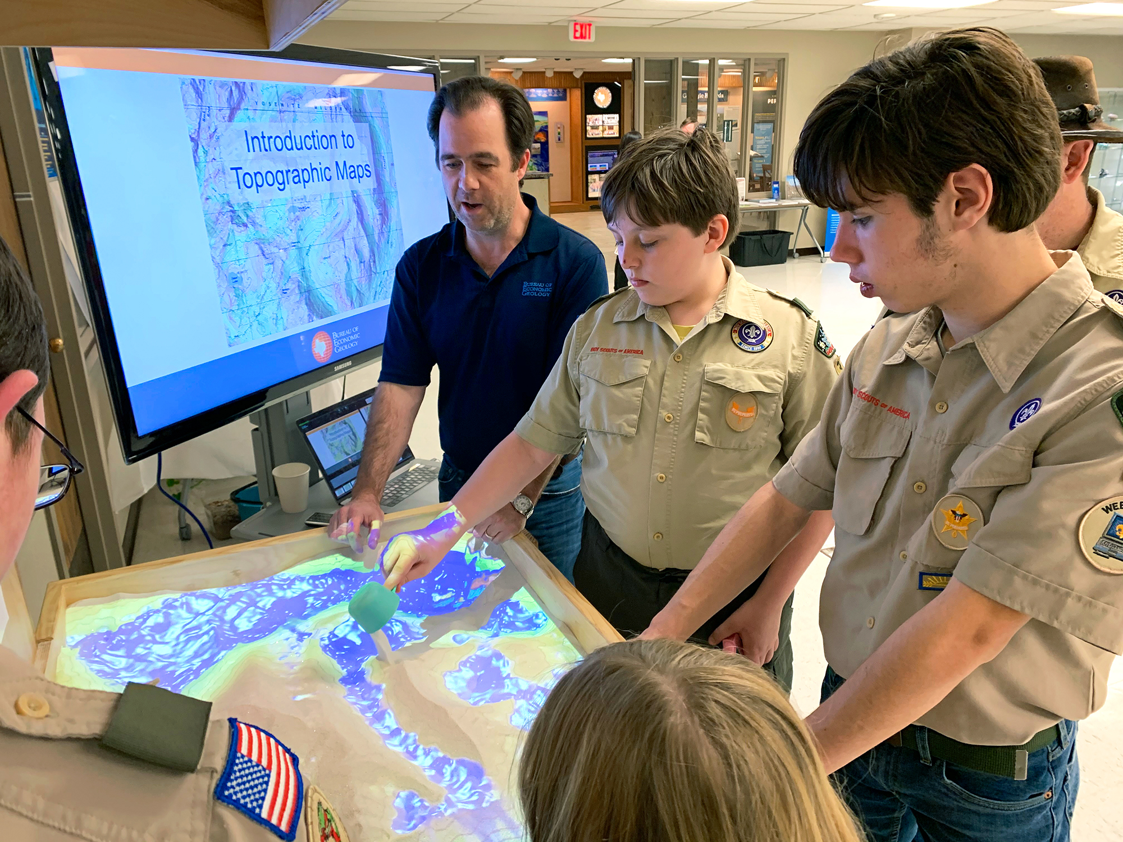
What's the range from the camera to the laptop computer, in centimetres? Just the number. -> 219
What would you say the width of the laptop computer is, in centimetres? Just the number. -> 33
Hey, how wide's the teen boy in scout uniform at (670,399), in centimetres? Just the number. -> 44
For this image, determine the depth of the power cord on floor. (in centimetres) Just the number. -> 247
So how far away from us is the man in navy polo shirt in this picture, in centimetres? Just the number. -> 205
